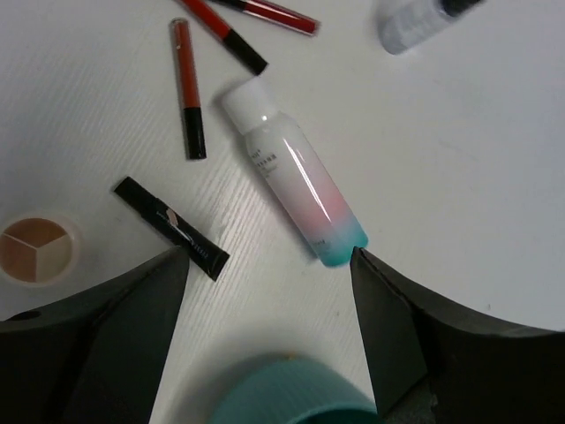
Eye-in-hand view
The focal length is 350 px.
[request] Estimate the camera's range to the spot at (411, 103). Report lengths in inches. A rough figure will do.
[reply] Its depth is about 14 inches.
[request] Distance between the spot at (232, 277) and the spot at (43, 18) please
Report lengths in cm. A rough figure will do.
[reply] The distance is about 23 centimetres.
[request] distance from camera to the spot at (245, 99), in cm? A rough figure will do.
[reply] That's 26 centimetres.
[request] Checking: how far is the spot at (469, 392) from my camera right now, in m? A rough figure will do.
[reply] Maybe 0.06 metres.
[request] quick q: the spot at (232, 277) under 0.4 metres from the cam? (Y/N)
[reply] Y
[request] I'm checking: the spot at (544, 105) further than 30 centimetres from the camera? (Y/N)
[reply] Y
